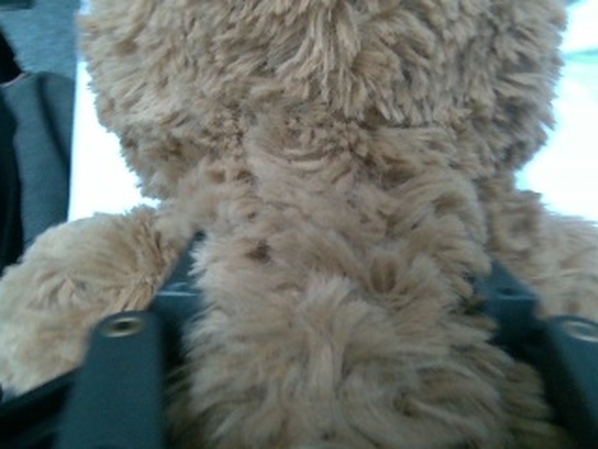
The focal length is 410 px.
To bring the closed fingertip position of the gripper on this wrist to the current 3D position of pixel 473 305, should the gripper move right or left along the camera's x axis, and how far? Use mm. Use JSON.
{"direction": "right", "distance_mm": 28}

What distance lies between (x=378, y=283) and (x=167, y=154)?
0.060 metres

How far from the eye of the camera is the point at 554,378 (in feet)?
0.210

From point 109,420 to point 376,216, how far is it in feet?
0.194

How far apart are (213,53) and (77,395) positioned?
6.9cm

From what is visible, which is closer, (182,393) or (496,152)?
(182,393)

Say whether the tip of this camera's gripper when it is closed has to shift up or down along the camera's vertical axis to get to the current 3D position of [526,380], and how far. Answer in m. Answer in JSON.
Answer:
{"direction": "down", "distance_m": 0.018}

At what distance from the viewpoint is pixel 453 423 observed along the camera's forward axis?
66mm

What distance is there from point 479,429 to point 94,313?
0.087 metres

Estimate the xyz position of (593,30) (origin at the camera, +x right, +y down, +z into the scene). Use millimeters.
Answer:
(144, -95, 203)

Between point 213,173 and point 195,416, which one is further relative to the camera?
point 213,173

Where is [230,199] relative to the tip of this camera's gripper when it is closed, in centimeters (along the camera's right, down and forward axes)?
(-2.0, -1.4, -2.3)

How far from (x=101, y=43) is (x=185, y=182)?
0.124ft

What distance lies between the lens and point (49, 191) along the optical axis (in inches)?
10.68

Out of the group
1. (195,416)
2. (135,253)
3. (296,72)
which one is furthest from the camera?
(135,253)

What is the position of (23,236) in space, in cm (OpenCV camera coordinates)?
(-18.0, 0.8, 25.7)

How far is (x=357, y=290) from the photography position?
79 millimetres

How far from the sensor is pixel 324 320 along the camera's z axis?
7.3 centimetres

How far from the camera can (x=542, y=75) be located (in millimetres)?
92

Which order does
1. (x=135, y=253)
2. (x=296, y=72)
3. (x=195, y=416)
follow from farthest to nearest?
(x=135, y=253)
(x=296, y=72)
(x=195, y=416)

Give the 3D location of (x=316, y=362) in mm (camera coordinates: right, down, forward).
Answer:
(3, 23, 69)

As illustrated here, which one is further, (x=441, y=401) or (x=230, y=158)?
(x=230, y=158)

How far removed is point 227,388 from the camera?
0.217 ft

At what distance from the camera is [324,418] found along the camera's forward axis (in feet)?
0.212

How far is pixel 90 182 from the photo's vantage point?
18.1 centimetres

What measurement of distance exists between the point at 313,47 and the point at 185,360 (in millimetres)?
65

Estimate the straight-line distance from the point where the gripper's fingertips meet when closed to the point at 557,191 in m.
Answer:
0.130
